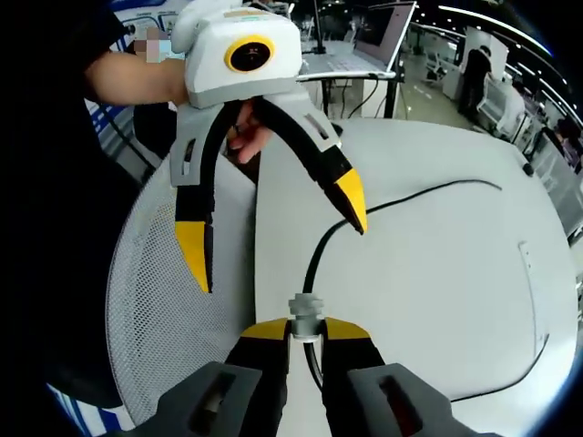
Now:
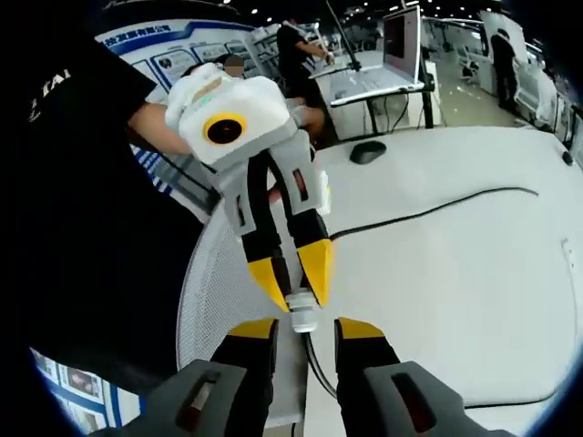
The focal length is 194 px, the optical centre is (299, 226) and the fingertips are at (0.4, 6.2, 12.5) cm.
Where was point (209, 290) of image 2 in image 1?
[138, 286]
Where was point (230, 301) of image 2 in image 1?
[163, 296]
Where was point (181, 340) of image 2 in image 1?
[111, 337]
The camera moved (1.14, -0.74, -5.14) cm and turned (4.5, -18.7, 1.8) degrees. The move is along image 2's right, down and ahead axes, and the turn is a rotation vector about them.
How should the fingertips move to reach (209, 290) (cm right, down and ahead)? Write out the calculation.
Same point in image 1: (138, 286)
Lens distortion: too large to triangulate
Depth by eye ~ 24.3 cm
Right of the camera ~ -12.9 cm
Down from the camera ~ 9.2 cm
From the fingertips = (right, down, depth) - fingertips = (-12.9, 9.2, 24.3) - (0.4, 6.2, 12.5) = (-13.3, 3.0, 11.8) cm
Between the fingers? no
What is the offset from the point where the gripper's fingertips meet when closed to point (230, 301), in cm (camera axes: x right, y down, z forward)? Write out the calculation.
Same point in image 1: (163, 296)
Lens distortion: too large to triangulate
Depth by eye ~ 25.7 cm
Right of the camera ~ -10.3 cm
Down from the camera ~ 11.2 cm
From the fingertips = (right, down, depth) - fingertips = (-10.3, 11.2, 25.7) - (0.4, 6.2, 12.5) = (-10.7, 5.0, 13.2) cm
Between the fingers? no
